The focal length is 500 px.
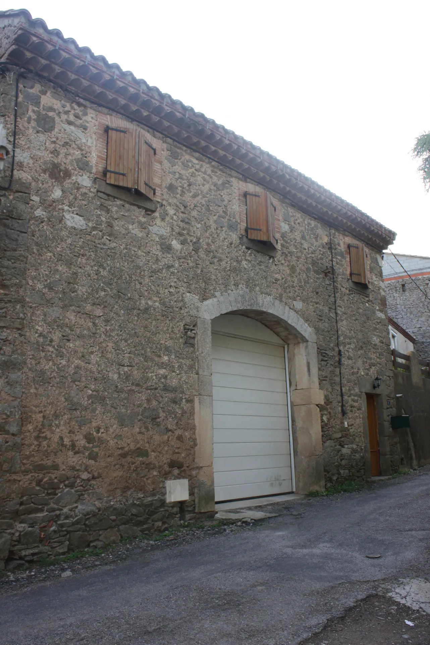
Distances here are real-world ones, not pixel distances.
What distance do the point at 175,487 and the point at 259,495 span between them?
234 centimetres

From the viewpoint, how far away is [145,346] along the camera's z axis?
245 inches

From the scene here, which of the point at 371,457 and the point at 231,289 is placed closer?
the point at 231,289

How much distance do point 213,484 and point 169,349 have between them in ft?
6.25

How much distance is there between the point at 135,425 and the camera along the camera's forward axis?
5.96 metres

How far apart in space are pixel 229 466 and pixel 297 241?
4136mm

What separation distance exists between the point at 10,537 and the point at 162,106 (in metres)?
5.46

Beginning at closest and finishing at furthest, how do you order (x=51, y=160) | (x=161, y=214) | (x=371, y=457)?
(x=51, y=160) < (x=161, y=214) < (x=371, y=457)

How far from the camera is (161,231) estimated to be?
6738 millimetres

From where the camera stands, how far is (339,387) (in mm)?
9438

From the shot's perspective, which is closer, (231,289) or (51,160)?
(51,160)

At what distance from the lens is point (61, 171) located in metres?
5.82

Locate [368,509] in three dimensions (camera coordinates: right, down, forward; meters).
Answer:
(2.09, 2.54, 6.85)

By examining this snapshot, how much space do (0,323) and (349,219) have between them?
7615mm

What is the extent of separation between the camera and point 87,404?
556cm

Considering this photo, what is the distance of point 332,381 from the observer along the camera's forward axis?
9.29 metres

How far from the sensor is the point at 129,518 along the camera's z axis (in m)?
5.71

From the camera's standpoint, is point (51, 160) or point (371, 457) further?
point (371, 457)

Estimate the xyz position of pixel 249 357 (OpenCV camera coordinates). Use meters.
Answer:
(0.57, 0.58, 8.35)

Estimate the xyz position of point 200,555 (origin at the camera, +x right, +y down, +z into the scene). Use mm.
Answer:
(-142, 2272, 4918)

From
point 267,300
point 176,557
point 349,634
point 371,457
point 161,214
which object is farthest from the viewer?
point 371,457

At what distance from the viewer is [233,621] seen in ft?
10.4

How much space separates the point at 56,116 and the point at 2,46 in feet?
2.93
